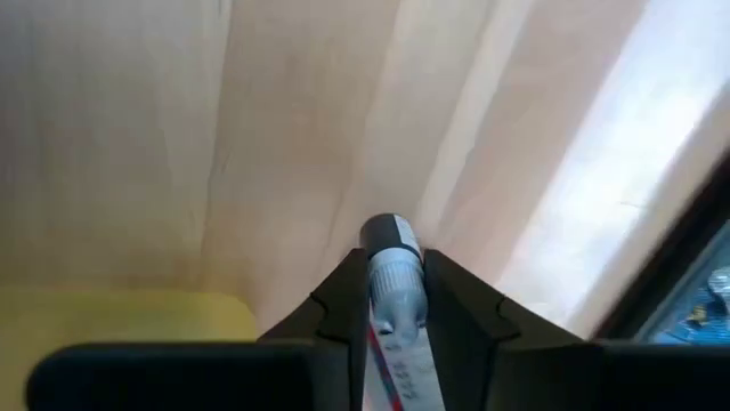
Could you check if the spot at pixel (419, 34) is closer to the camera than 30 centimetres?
yes

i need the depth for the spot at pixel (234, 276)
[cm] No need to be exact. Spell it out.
fifteen centimetres

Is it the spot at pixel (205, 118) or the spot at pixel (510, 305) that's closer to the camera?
the spot at pixel (510, 305)

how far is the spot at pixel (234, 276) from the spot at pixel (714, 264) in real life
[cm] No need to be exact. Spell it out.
twenty-five centimetres

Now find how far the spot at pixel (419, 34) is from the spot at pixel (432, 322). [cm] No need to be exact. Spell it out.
nine centimetres

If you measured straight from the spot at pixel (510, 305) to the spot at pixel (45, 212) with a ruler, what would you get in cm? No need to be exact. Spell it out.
fourteen centimetres

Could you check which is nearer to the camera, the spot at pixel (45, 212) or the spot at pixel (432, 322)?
the spot at pixel (432, 322)

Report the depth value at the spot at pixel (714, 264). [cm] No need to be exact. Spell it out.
twenty centimetres

